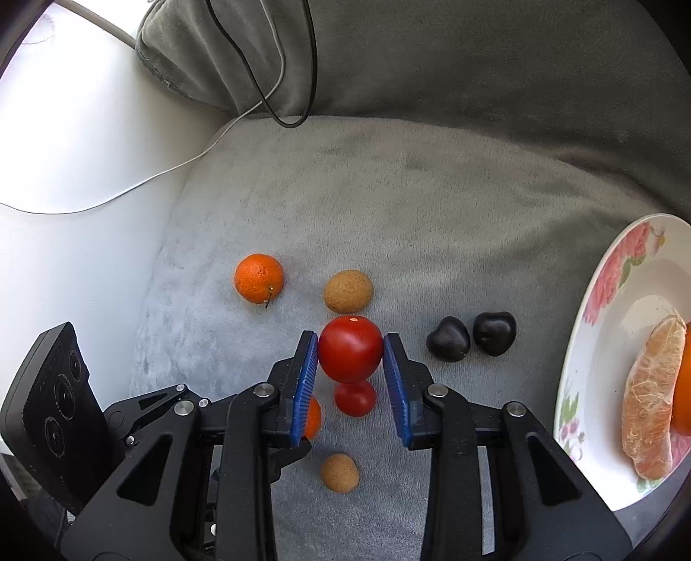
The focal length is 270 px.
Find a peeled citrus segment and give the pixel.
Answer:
(647, 401)

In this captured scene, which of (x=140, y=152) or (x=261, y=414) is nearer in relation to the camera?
(x=261, y=414)

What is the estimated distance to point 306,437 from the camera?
13.7cm

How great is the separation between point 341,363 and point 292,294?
9.2cm

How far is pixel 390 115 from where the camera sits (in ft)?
0.656

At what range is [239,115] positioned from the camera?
289 millimetres

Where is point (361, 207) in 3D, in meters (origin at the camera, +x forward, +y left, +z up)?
(0.183, -0.010, 0.045)

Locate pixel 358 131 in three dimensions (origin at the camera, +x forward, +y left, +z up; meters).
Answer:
(0.198, -0.009, 0.116)

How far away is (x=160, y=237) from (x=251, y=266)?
24.5 centimetres

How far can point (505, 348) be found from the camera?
11.5 cm

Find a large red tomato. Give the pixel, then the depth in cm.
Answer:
[351, 348], 11.3 cm

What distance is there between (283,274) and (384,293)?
8.1 centimetres

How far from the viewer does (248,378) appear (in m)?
0.195

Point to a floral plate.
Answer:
(604, 310)

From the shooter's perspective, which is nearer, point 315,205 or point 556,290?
point 556,290

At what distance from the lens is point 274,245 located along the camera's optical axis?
0.210 metres

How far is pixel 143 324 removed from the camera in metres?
0.289

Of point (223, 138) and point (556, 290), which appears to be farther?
point (223, 138)

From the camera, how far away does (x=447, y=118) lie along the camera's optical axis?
175 millimetres

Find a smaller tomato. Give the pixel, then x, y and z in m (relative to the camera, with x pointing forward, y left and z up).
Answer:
[355, 397], at (0.139, -0.005, -0.071)

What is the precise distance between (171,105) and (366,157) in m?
0.291
